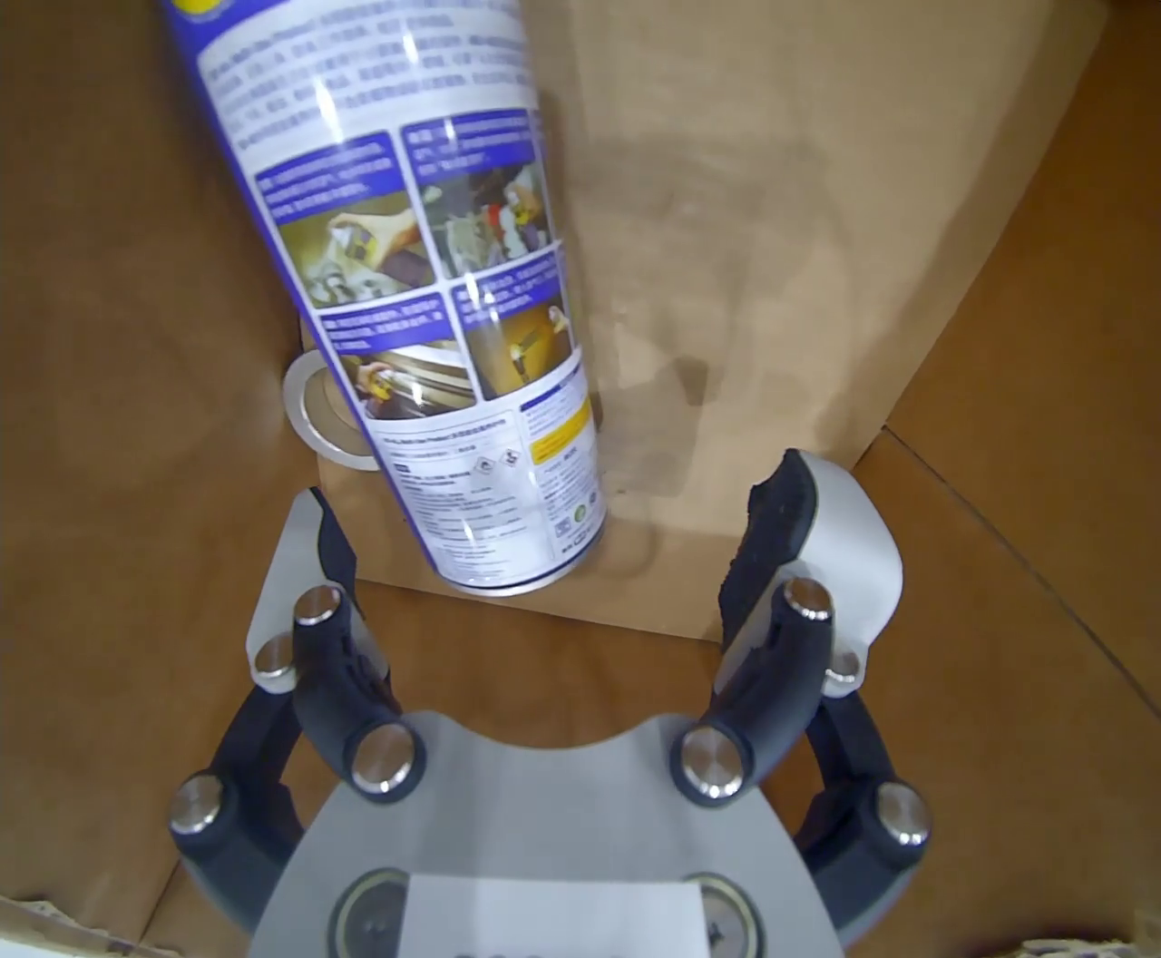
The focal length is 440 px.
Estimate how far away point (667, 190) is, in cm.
12.2
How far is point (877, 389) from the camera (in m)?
0.152
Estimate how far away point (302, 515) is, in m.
0.103
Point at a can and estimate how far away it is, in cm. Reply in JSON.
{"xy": [436, 298], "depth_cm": 8.2}
